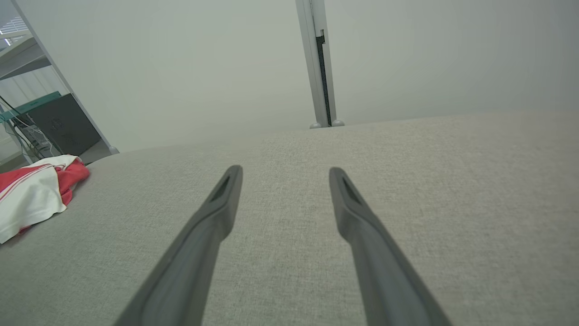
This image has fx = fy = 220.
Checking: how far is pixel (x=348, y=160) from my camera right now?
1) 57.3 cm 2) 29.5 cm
2)
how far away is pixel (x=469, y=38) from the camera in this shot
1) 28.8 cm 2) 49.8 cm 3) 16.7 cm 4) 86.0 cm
2)
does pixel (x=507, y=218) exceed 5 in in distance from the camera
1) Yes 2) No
1)
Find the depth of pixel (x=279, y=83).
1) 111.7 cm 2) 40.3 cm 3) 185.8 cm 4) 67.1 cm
4)
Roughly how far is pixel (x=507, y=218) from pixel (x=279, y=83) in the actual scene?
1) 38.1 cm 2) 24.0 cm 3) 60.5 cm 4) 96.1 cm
3)
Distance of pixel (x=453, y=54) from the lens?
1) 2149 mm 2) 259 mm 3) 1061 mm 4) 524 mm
4)
